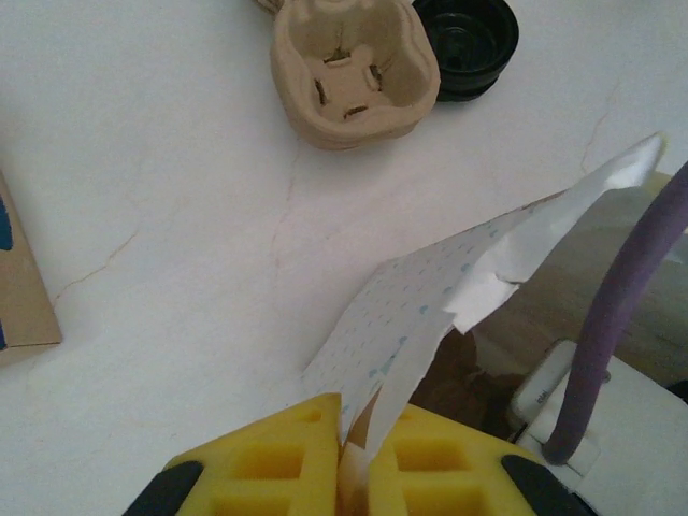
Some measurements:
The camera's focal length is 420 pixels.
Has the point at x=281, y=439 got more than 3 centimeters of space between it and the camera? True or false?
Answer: true
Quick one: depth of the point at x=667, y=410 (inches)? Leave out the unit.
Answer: 5.9
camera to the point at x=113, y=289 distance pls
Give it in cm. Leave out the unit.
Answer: 30.7
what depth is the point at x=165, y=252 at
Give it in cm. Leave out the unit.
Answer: 31.6
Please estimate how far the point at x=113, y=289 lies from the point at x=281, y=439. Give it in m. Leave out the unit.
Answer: 0.284
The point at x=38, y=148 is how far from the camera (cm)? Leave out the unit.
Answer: 31.2
